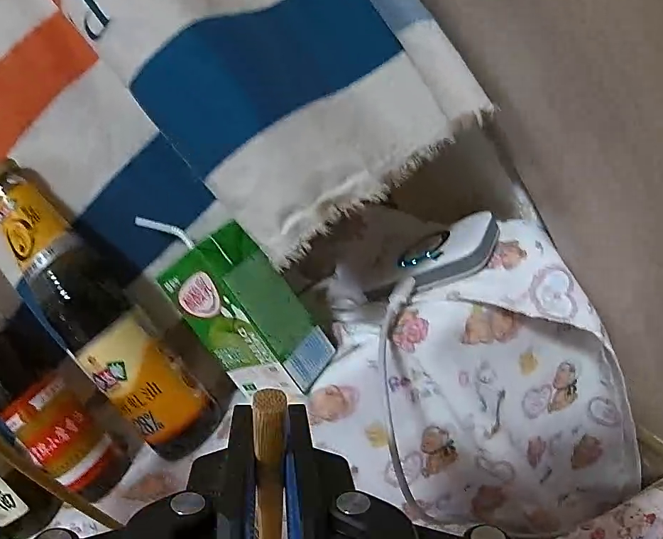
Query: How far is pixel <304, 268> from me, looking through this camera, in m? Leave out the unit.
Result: 0.354
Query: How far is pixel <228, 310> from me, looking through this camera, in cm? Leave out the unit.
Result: 24.7
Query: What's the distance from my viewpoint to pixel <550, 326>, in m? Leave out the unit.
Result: 0.270
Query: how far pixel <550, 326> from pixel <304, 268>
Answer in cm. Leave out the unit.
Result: 19.6
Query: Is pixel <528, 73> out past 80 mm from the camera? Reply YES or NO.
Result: YES
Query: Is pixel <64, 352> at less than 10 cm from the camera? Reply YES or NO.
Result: NO
